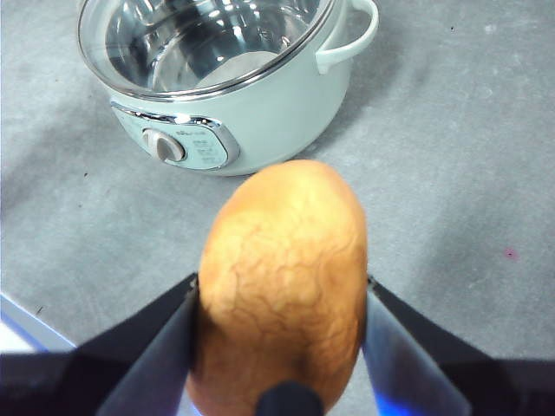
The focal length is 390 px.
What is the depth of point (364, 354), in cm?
12.0
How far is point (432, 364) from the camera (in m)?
0.08
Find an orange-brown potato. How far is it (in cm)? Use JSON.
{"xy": [282, 278], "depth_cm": 9.6}
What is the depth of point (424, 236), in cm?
35.8
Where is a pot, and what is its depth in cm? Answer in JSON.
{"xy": [260, 105], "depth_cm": 32.1}
